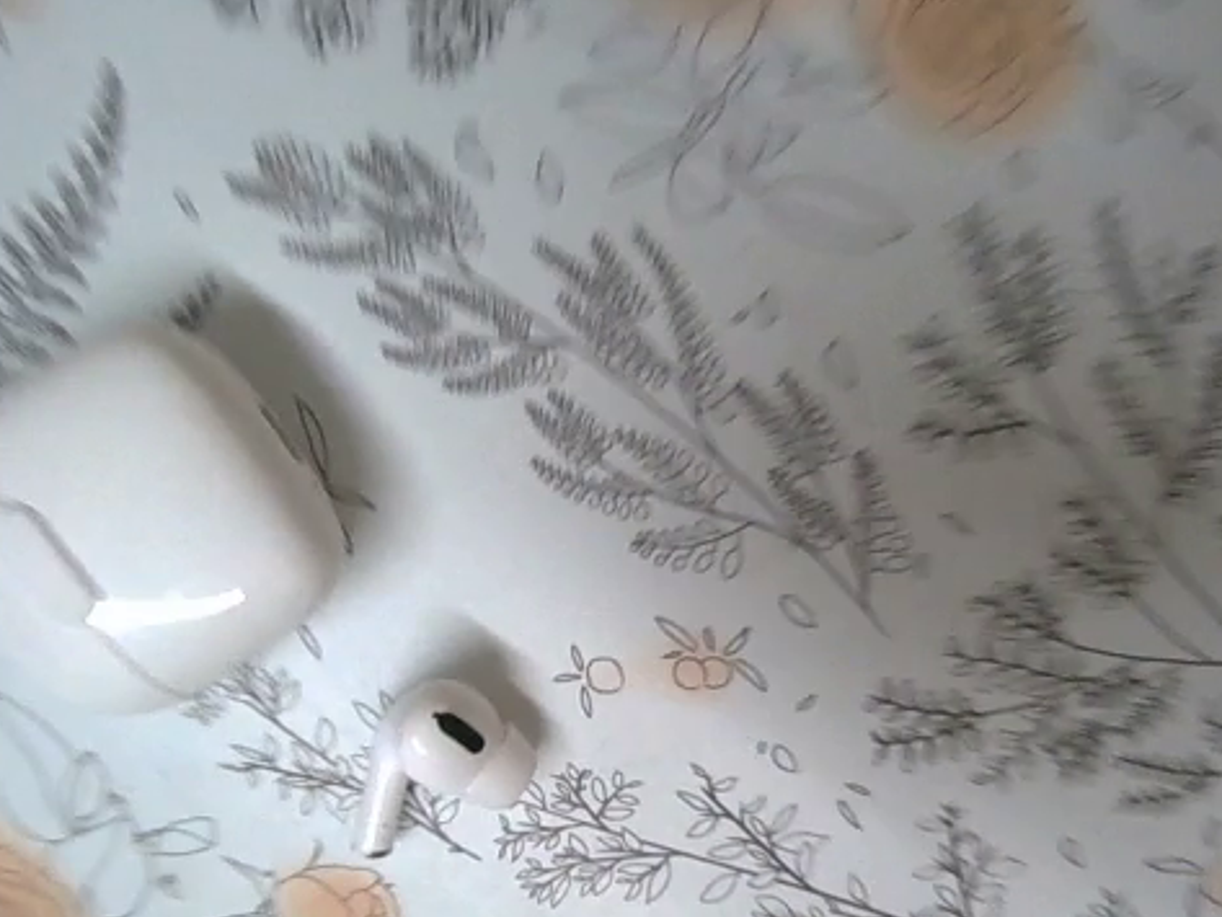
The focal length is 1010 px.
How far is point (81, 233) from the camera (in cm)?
13.6
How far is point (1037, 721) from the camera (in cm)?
16.0
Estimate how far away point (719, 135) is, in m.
0.139
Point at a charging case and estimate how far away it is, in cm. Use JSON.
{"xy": [122, 517], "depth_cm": 12.4}
